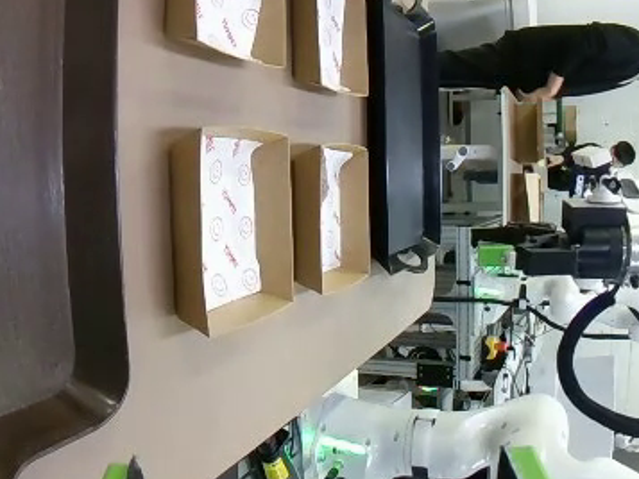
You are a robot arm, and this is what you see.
Measured from the camera, the farther of the point at column 332, row 243 and the point at column 68, row 174 is the point at column 332, row 243.
The point at column 126, row 435 has a depth from the camera of 39.3 cm.
Between the point at column 219, row 24 and the point at column 471, row 24, the lens is nearest to the point at column 219, row 24.
From where the picture was taken, the point at column 221, row 399 is about 50.1 cm away.
The camera sees the point at column 527, row 16 at a depth of 336.1 cm.
Going straight from the point at column 68, row 174 to the point at column 219, row 24 covers 20.4 cm.
Measured point to point, the point at column 126, row 435 and the point at column 332, row 243 are 35.0 cm apart.
